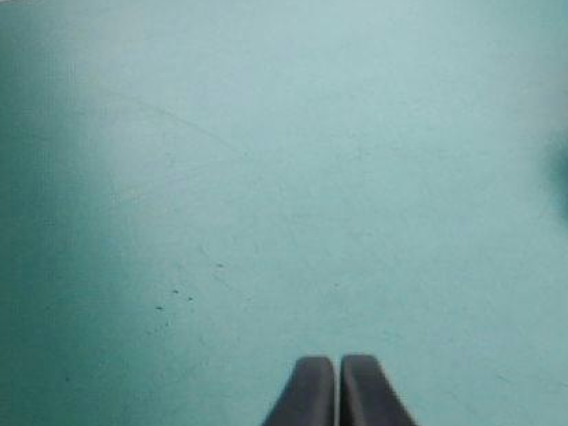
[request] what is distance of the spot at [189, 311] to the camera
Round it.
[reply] 39 cm from the camera.
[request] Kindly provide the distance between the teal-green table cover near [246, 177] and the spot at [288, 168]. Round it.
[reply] Approximately 3 cm.
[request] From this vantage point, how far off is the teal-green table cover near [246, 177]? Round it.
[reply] The camera is 47 cm from the teal-green table cover near [246, 177].
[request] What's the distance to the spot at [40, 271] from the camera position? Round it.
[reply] Around 42 cm.
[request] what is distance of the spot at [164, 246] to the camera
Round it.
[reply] Maybe 43 cm.
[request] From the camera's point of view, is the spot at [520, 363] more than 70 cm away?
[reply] nope
